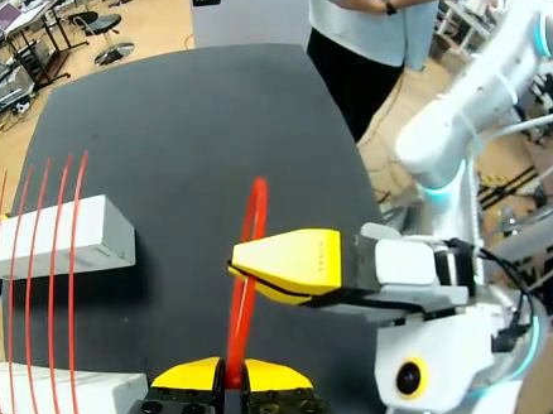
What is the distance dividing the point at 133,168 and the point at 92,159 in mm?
97

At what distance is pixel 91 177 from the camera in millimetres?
390

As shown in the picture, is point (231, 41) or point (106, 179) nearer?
point (106, 179)

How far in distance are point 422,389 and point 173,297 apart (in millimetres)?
316

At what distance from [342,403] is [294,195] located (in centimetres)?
32.4

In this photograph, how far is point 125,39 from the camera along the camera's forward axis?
6.291 feet

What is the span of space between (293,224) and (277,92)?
293mm

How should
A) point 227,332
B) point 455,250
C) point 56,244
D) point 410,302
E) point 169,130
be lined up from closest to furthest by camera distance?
point 410,302 → point 455,250 → point 56,244 → point 227,332 → point 169,130

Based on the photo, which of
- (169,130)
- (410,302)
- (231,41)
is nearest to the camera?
(410,302)

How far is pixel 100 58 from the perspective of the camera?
1723 millimetres

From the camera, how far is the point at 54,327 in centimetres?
27.2

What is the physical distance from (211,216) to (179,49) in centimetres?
205.9

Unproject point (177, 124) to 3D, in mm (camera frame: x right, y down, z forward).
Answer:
(-177, -159, 457)

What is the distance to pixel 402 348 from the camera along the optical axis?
146 mm

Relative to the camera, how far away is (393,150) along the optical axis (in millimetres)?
1588

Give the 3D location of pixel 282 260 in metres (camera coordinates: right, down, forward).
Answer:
(0.003, 0.023, 0.114)

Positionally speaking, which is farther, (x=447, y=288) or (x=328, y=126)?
(x=328, y=126)

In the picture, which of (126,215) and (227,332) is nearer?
(227,332)

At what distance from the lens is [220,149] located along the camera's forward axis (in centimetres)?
44.2

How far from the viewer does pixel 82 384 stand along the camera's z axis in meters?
0.177

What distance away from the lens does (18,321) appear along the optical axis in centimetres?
25.7

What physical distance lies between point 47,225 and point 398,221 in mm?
1161

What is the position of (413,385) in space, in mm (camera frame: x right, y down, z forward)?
(90, 103, 121)
